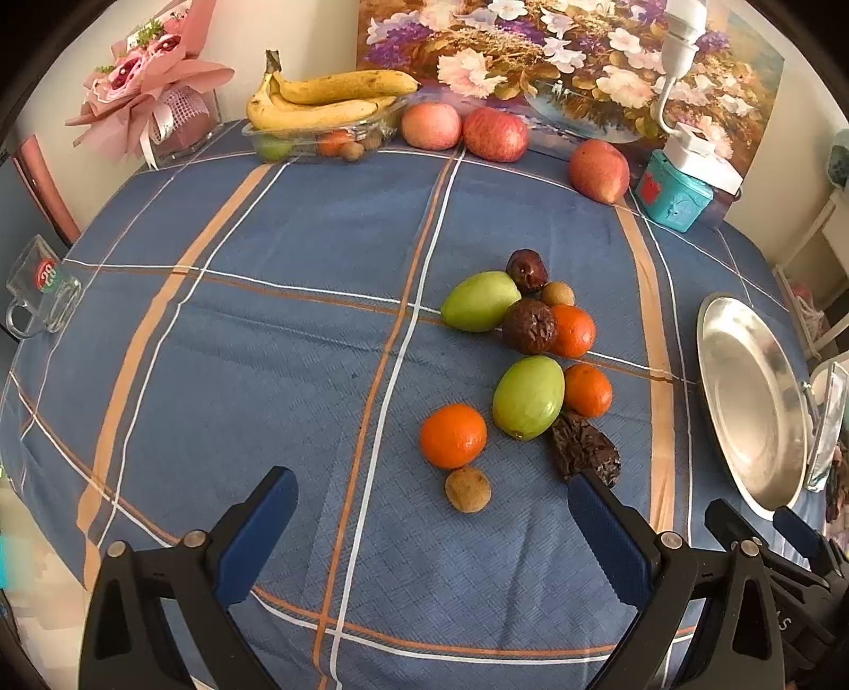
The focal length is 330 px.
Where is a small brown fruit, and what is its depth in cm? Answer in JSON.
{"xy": [467, 485], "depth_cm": 16.1}
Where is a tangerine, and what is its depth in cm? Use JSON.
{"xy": [576, 327], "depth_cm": 19.4}
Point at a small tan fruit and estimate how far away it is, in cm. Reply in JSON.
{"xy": [555, 293], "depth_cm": 21.8}
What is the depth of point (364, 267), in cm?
24.1
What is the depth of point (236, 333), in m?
0.210
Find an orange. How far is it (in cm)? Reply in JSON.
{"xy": [452, 437], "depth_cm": 16.3}
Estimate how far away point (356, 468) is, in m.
0.180
